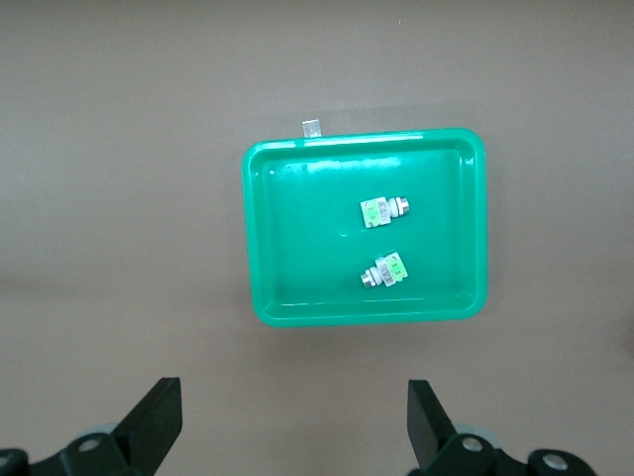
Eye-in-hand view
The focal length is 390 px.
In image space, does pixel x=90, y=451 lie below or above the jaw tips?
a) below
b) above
a
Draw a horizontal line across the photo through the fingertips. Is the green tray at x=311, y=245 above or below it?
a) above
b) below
a
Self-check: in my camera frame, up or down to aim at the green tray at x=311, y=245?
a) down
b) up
b
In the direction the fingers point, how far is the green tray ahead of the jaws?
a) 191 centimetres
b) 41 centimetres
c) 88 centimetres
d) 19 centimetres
b
